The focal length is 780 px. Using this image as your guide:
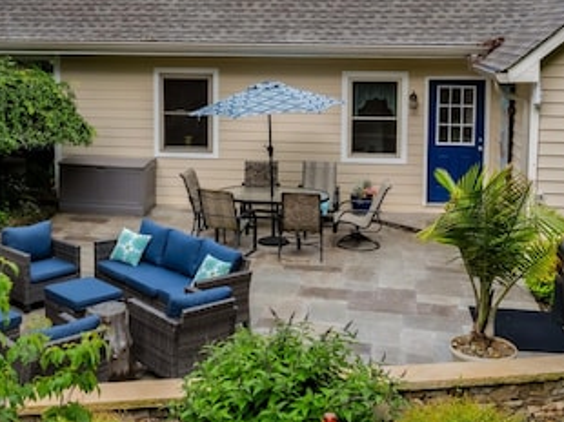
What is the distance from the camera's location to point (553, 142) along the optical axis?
925 centimetres

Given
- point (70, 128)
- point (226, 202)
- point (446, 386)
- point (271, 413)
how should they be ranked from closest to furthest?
point (271, 413) → point (446, 386) → point (226, 202) → point (70, 128)

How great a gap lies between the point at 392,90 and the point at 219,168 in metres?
3.10

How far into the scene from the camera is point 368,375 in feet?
16.2

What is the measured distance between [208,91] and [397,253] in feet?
14.3

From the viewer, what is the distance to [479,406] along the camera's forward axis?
17.7 feet

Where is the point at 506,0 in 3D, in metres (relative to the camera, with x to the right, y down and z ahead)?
(3.55, -3.34, 12.29)

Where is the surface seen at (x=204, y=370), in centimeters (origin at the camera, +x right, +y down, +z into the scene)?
(-50, 100, 507)

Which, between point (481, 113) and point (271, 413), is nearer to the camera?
point (271, 413)

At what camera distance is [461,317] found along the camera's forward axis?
8105 millimetres

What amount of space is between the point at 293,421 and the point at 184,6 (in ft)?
31.1

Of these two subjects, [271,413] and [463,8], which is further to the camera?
[463,8]

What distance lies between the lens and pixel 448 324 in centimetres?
788

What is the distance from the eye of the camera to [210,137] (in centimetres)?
1292

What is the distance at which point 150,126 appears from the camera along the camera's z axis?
1285cm

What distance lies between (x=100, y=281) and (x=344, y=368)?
362cm

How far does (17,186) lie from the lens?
1279cm

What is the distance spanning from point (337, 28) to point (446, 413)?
8098 mm

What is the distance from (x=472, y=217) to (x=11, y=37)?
9019 mm

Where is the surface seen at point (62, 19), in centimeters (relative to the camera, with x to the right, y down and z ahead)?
(-367, -320, 1264)

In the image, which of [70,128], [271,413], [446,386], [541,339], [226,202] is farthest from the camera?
[70,128]

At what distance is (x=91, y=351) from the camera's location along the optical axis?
3.55 meters

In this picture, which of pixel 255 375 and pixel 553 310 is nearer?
pixel 255 375
